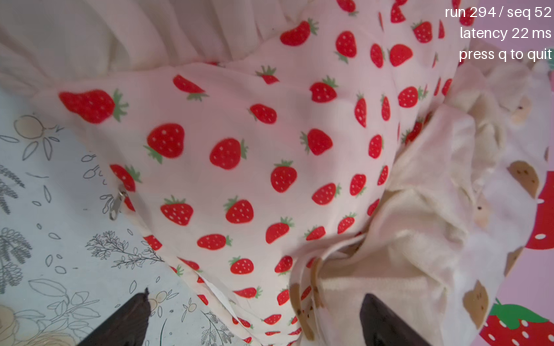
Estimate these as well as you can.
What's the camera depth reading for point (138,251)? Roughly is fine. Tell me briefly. Close to 147 mm.
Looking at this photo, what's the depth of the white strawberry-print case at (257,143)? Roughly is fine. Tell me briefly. 107 mm from the camera.
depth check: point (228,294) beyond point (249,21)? Yep
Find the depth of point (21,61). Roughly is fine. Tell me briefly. 85 mm, roughly.
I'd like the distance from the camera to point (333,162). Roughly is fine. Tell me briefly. It's about 127 mm away.
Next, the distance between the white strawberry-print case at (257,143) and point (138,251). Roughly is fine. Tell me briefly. That's roughly 116 mm.
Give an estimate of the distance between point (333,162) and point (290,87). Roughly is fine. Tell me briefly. ~45 mm
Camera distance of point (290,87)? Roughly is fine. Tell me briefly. Looks like 115 mm.
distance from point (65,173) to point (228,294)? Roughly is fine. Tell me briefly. I'd say 112 mm.
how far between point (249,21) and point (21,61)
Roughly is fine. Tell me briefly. approx 100 mm
